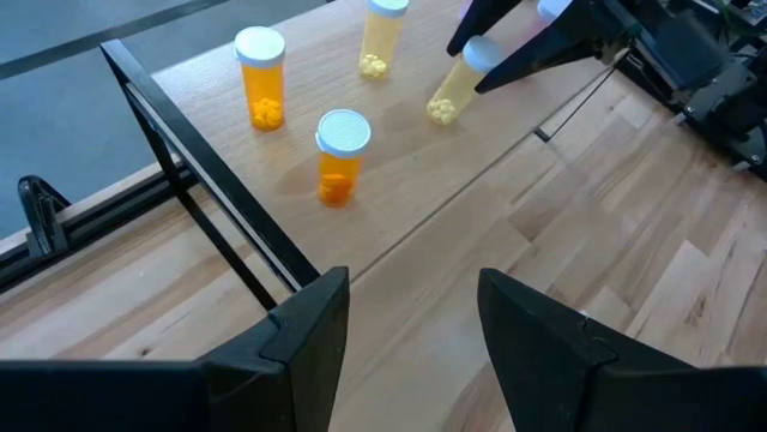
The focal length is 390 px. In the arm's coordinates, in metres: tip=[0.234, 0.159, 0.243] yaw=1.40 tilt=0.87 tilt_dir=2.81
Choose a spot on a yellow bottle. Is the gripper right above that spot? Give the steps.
Yellow bottle: at (453, 87)
Spot straight below the gripper: (342, 385)
Offset right in the picture ~ 0.050 m
Offset up in the picture ~ 0.169 m
Picture right, in the arm's axes = (cos(yaw), sin(yaw)) = (cos(1.40), sin(1.40)) = (0.170, 0.985)
Picture up, in the arm's axes = (-sin(yaw), cos(yaw)) = (-0.985, 0.170)
Move = offset right * picture right + offset up * picture up = 0.050 * (0.170, 0.985) + 0.169 * (-0.985, 0.170) = (-0.158, 0.078) m
New position = tip + move = (0.234, 0.159) + (-0.158, 0.078) = (0.076, 0.237) m
Distance to move = sqrt((-0.158)**2 + 0.078**2) = 0.176 m
Lined up (within 0.02 m)? 0.176 >= 0.02, so no
